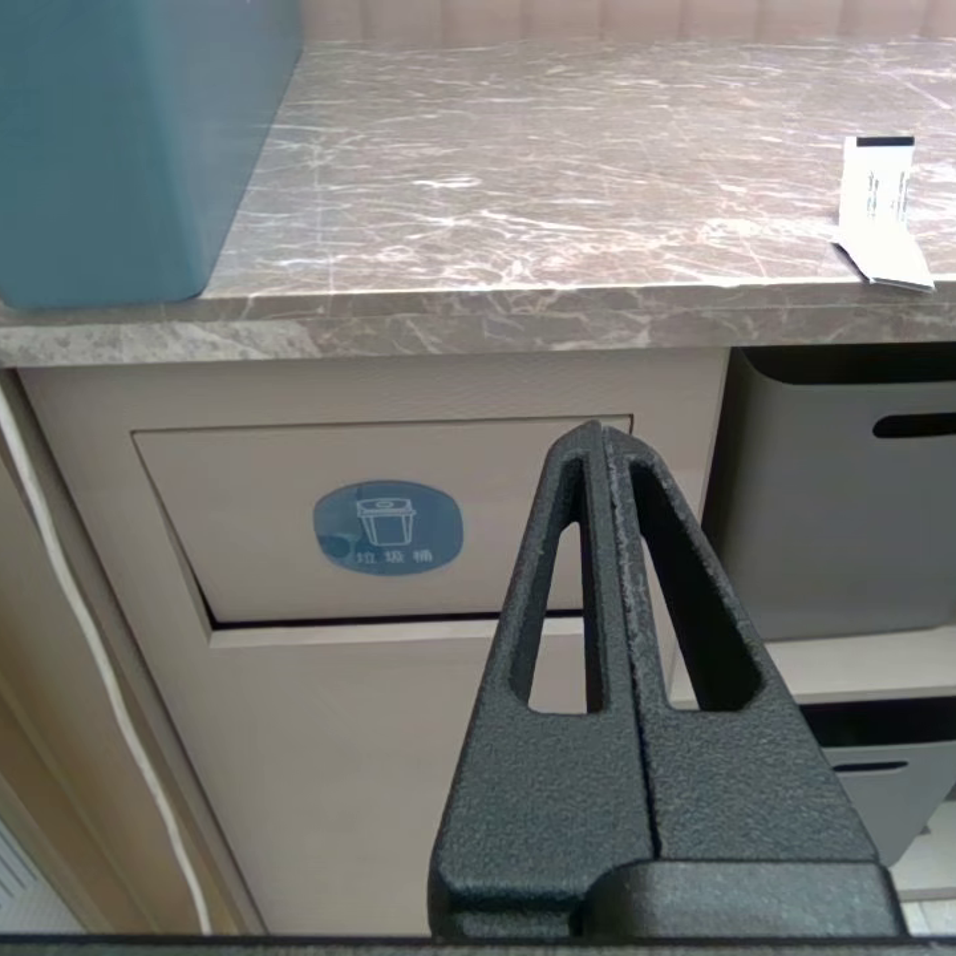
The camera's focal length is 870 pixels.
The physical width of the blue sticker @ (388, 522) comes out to 10.1 centimetres.
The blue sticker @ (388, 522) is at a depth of 59.6 centimetres.
